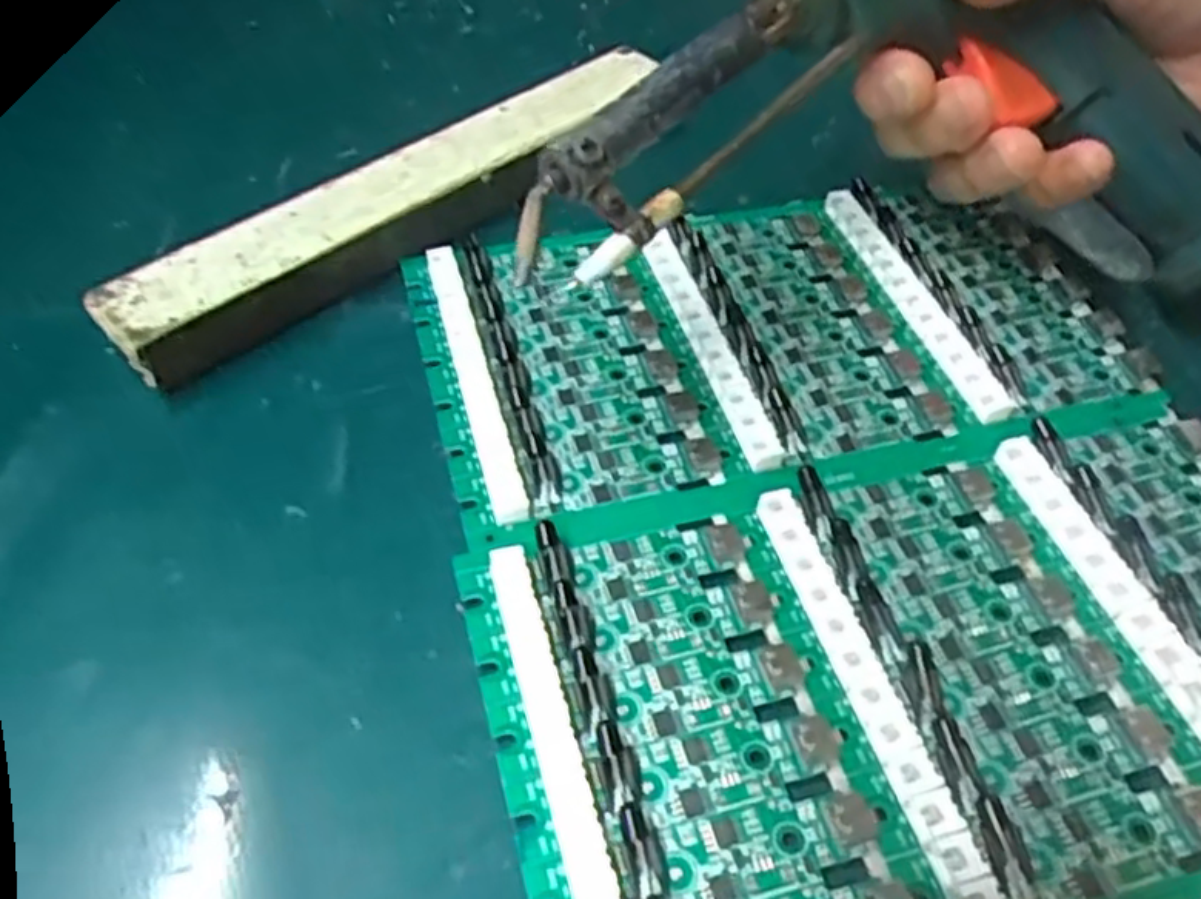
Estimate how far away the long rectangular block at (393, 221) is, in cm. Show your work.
Endpoints: (93, 322), (654, 62)
True size ≈ 18.7 cm
Size in the image = sqrt((654 - 93)^2 + (322 - 62)^2) = 618 px
Focal length ≈ 940 px
Depth = focal length * true size / size in the image = 940 * 18.7 / 618 = 28.4 cm
